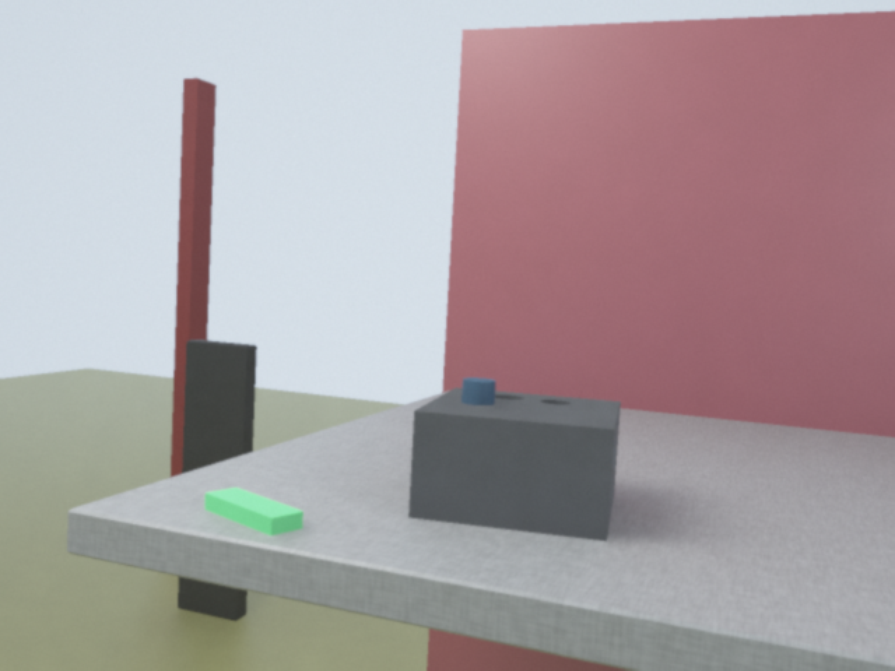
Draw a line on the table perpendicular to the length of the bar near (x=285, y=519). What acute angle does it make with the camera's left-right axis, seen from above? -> about 48 degrees
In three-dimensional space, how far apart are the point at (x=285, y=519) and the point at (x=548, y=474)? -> about 6.6 inches
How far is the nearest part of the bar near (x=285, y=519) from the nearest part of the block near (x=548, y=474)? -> about 2.9 inches
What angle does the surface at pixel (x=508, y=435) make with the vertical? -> about 0 degrees
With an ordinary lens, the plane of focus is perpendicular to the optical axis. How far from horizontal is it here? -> about 86 degrees
